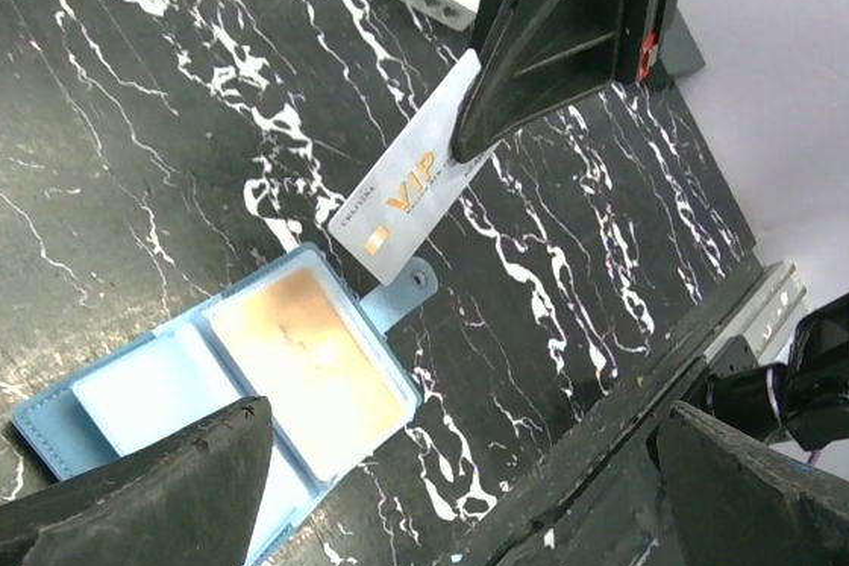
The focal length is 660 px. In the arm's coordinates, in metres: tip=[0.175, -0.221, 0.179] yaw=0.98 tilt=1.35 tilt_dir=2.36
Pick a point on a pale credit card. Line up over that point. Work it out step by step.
Pale credit card: pixel (411, 187)
Going straight down, the gripper lands at: (199, 502)
Error right in the image ≈ 0.025 m
Error up in the image ≈ 0.108 m
Image right, in the arm's axes = (cos(yaw), sin(yaw)) = (cos(0.98), sin(0.98)) = (0.557, 0.830)
Image up, in the arm's axes = (-sin(yaw), cos(yaw)) = (-0.830, 0.557)
Move = error right * image right + error up * image up = 0.025 * (0.557, 0.830) + 0.108 * (-0.830, 0.557) = (-0.076, 0.081) m
Goal = tip + move = (0.175, -0.221) + (-0.076, 0.081) = (0.099, -0.140) m
Distance to move = sqrt((-0.076)^2 + 0.081^2) = 0.111 m
Lined up already (within 0.02 m)? 0.111 >= 0.02, so no
